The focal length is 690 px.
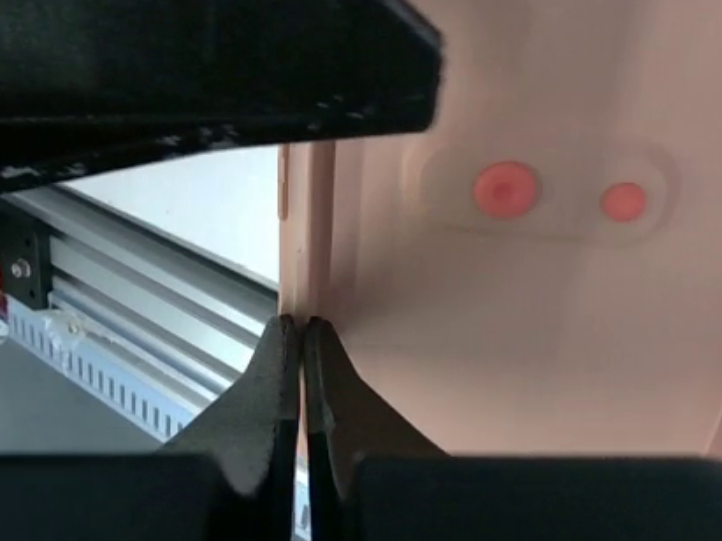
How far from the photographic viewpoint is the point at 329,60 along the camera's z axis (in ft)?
0.270

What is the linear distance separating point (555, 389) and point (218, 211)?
0.229 metres

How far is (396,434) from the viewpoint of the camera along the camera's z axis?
3.35 inches

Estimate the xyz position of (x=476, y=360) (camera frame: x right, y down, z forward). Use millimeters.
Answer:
(26, 20, 158)

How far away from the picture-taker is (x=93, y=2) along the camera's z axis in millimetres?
75

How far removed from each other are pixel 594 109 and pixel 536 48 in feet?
0.055

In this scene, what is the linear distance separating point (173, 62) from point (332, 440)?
0.159 ft

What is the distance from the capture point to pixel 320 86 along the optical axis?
0.275 feet

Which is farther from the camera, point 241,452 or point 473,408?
point 473,408

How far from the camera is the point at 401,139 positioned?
13.6cm

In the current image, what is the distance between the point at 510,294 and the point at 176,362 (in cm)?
30.5

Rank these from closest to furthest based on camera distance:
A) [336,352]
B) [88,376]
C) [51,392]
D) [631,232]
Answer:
1. [336,352]
2. [631,232]
3. [88,376]
4. [51,392]

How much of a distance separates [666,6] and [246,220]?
245 millimetres

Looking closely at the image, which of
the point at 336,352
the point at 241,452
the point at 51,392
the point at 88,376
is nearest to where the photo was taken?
the point at 241,452

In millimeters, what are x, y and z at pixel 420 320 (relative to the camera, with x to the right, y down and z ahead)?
(13, 11, 153)

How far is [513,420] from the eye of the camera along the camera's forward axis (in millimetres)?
166

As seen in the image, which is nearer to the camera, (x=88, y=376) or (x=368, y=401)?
(x=368, y=401)

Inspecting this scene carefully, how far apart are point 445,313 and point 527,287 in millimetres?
18

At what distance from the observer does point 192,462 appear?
36 mm

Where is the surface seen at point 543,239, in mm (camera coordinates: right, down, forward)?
(38, -6, 146)

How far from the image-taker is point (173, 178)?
1.185 feet

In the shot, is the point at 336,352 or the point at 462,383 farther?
the point at 462,383

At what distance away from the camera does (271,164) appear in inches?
12.66
